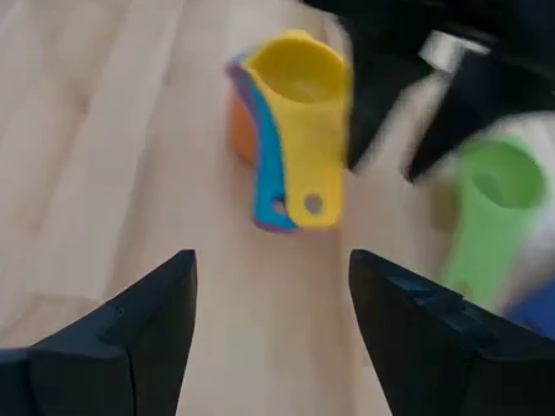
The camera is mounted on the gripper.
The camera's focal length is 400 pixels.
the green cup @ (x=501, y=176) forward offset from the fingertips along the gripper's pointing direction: 178 millimeters
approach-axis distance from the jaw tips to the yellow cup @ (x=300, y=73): 191 millimeters
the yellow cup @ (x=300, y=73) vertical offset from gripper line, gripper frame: 38 millimeters up
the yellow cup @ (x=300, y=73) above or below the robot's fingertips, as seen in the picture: above
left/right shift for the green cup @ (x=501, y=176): 176 millimeters right
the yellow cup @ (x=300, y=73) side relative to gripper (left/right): right
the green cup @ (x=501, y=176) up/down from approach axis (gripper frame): 31 millimeters down
